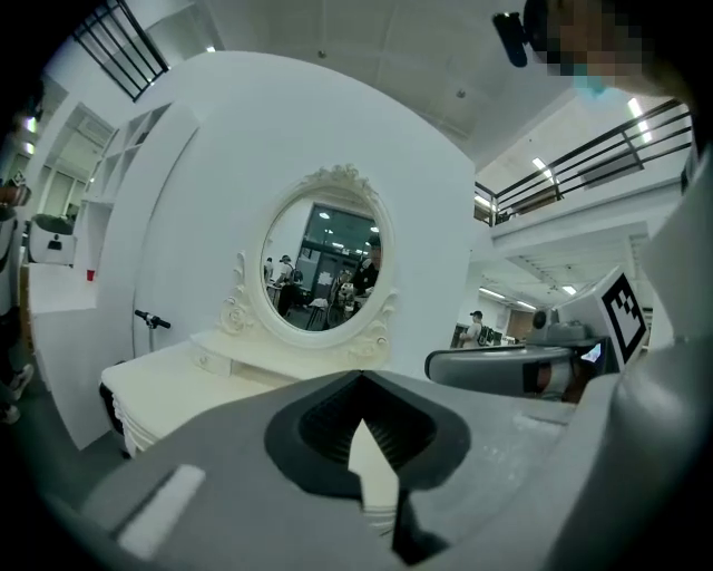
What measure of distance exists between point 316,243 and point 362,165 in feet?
1.26

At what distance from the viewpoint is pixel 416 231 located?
0.66 meters

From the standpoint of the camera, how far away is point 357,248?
663 mm

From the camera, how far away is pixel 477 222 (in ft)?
7.89

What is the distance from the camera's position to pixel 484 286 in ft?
12.15

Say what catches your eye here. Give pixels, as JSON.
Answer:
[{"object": "mirror", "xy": [323, 269]}]

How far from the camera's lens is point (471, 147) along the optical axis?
2676mm

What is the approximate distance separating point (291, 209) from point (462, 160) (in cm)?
94.3

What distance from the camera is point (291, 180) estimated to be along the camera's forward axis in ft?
1.89

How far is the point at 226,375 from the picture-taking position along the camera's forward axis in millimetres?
430

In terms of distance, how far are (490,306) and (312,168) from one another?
5.10 m

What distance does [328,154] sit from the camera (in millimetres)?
599

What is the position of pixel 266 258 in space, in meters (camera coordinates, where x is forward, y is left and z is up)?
(0.605, 0.355, 0.115)

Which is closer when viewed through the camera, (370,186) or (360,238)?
(370,186)

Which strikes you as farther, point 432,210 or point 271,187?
point 432,210

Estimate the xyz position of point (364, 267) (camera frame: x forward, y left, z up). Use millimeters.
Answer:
(665, -28, 82)

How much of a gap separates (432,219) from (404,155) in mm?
331
